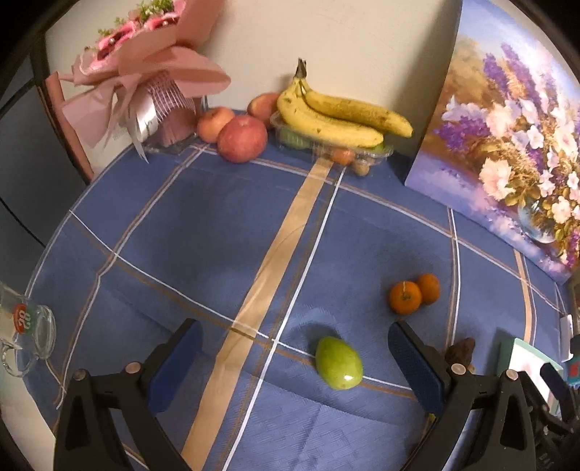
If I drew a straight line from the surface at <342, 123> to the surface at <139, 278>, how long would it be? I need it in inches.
13.6 in
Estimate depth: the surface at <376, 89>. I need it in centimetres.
28.1 cm
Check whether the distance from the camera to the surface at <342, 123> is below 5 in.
no
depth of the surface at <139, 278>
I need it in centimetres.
21.3 cm
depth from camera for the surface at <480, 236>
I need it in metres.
0.284 m
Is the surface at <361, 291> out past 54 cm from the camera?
no
